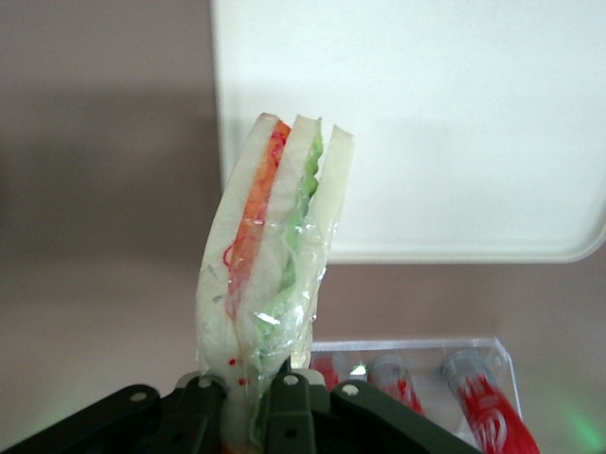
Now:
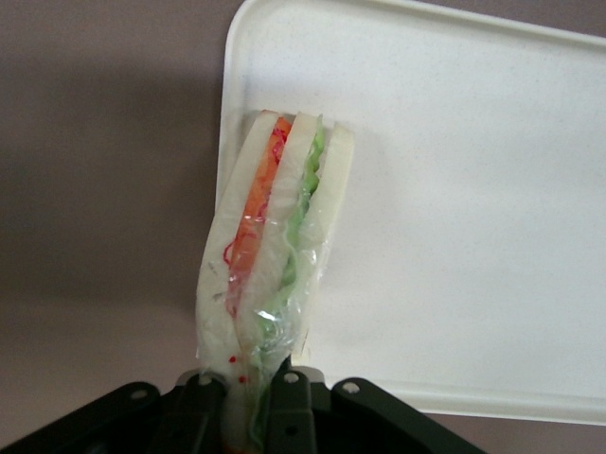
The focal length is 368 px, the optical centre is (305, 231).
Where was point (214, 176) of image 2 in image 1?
[215, 79]
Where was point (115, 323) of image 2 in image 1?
[155, 212]
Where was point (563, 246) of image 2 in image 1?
[489, 108]
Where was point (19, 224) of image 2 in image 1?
[77, 135]
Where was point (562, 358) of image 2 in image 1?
[506, 208]
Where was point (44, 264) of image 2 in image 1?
[97, 166]
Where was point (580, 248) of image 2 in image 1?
[503, 108]
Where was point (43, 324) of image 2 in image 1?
[101, 218]
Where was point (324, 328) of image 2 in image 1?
hidden
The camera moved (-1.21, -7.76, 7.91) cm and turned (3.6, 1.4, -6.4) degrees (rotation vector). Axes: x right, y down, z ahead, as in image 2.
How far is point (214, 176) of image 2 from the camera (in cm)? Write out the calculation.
Same point in image 1: (215, 79)
Lens distortion: small
Corrected for the turn = (215, 79) rotated by (-3.6, -1.4, 6.4) degrees = (224, 95)
Shift in y = 95 - 176 = -81 px
Pixels from centre = 95 - 231 = -136 px
Depth = (focal length × move down - pixels from centre × move ahead) / shift = (368 × (-7.76) - (-136) × 7.91) / (-81) = (-2855.68 - (-1075.76)) / (-81) = -1779.92 / (-81) = 22.0 cm
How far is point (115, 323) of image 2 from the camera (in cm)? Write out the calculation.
Same point in image 1: (155, 212)
Lens distortion: small
Corrected for the turn = (155, 212) rotated by (-3.6, -1.4, 6.4) degrees = (147, 218)
Shift in y = 218 - 323 = -105 px
Pixels from centre = 218 - 231 = -13 px
Depth = (focal length × move down - pixels from centre × move ahead) / shift = (368 × (-7.76) - (-13) × 7.91) / (-105) = (-2855.68 - (-102.83)) / (-105) = -2752.85 / (-105) = 26.2 cm
